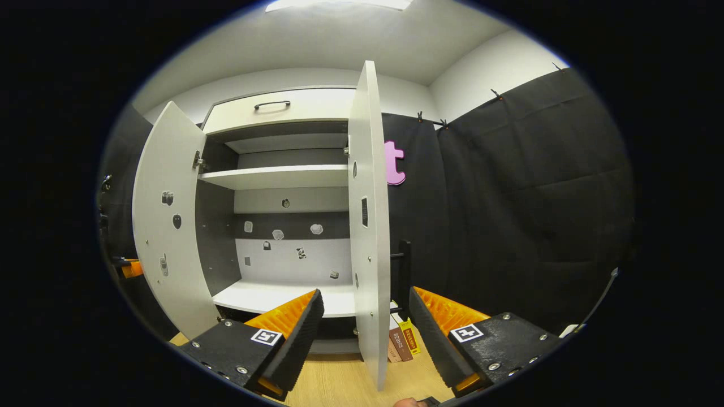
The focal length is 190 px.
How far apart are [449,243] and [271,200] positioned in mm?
544

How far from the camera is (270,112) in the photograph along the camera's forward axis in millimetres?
289

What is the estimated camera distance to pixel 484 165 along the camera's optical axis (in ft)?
1.436

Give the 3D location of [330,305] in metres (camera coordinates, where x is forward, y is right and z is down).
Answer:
(0.280, -0.060, 0.201)

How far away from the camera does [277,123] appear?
289mm

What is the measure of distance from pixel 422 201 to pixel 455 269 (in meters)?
0.285

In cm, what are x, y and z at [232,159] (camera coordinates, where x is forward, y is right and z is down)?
(37.0, -34.5, -14.6)

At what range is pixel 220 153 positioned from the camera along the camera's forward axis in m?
0.322

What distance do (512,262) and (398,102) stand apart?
1.195 m

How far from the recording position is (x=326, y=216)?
417 mm

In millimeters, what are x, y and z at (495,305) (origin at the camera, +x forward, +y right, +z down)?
(337, 377, 316)

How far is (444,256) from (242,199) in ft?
2.016

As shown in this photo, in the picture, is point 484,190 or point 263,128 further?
point 484,190

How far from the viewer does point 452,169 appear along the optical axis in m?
0.553

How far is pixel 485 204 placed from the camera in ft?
1.441

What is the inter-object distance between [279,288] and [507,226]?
0.591m

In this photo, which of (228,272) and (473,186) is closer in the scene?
(228,272)

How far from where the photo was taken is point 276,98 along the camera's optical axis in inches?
11.84

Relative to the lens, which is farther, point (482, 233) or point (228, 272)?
point (482, 233)

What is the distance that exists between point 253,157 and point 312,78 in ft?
3.024

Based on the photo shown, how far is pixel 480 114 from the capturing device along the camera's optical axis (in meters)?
0.418
